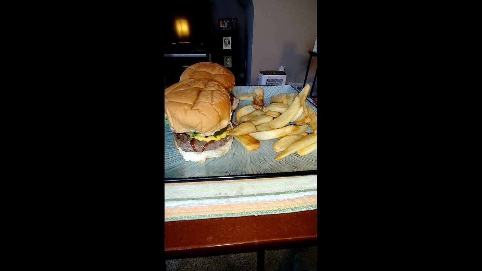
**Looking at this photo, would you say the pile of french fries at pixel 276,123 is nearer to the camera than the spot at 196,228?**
no

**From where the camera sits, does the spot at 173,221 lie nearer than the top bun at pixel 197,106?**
yes

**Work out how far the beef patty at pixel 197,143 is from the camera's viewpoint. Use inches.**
about 16.3 inches

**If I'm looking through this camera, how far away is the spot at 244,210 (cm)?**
about 27.5 centimetres

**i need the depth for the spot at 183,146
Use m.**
about 0.408 metres

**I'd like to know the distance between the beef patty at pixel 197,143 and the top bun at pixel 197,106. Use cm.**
about 6.3 centimetres

